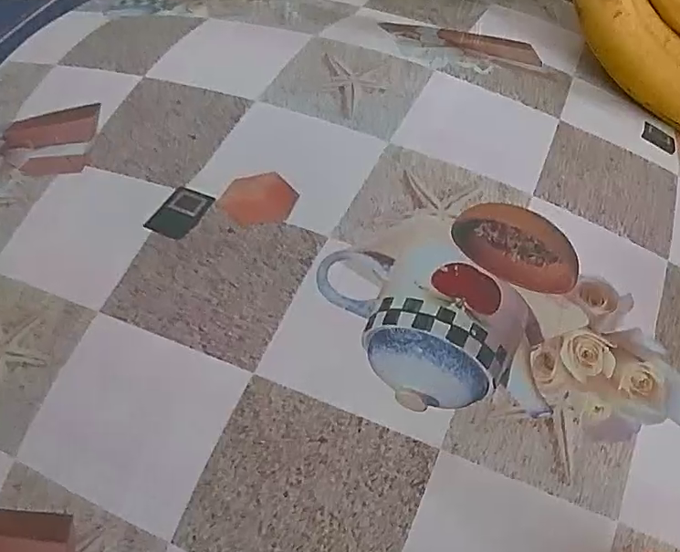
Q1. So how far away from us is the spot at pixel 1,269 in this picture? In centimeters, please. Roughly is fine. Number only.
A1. 21

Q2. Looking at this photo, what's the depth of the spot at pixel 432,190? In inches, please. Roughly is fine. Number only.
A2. 9

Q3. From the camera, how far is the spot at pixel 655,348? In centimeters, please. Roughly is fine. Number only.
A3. 19

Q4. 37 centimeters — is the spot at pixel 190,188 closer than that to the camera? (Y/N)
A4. Y

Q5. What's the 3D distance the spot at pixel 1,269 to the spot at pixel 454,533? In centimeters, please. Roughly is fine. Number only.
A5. 21

